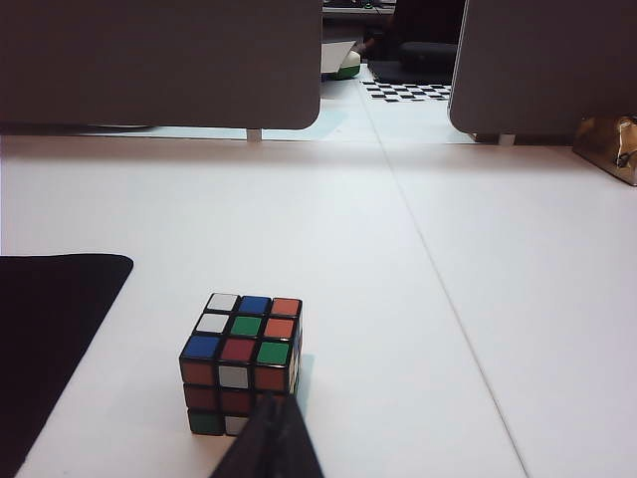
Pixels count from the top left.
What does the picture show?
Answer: A colourful puzzle cube sits on a white table, with a dark gripper at the bottom edge and grey dividers behind.
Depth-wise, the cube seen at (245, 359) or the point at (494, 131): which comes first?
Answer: The cube seen at (245, 359).
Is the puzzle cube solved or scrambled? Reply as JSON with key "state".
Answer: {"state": "scrambled"}
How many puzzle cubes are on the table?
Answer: Just one
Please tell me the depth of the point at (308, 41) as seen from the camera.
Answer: About 62.6cm.
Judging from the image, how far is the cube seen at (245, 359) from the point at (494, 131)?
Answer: About 61.0cm.
